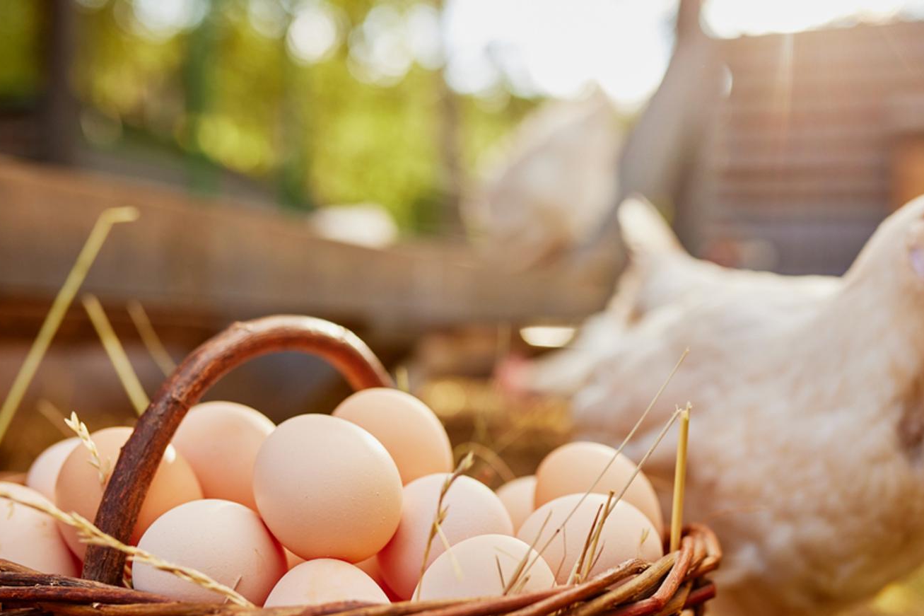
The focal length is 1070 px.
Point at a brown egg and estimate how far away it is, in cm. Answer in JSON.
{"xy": [211, 552], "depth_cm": 40.5}
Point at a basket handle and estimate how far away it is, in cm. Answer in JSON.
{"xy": [193, 390], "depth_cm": 40.7}
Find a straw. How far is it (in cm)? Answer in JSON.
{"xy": [125, 549], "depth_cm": 36.8}
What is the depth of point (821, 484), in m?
0.540
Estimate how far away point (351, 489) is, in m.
0.413
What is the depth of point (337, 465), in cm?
41.5
